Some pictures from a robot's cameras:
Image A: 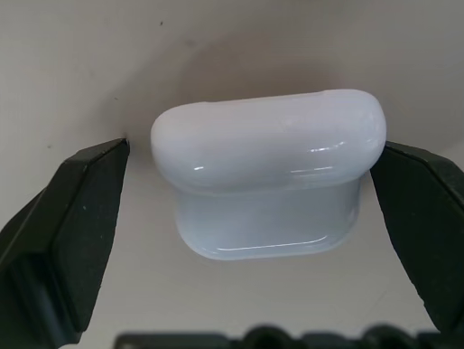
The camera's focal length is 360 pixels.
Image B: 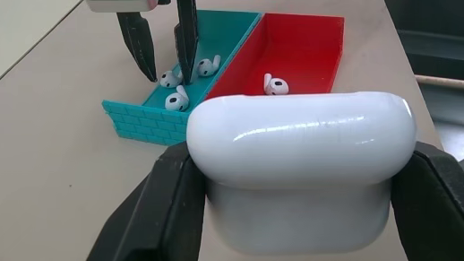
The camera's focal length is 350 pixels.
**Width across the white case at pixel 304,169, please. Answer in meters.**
It measures about 0.043 metres.

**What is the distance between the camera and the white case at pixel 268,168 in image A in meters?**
Roughly 0.074 metres from the viewpoint.

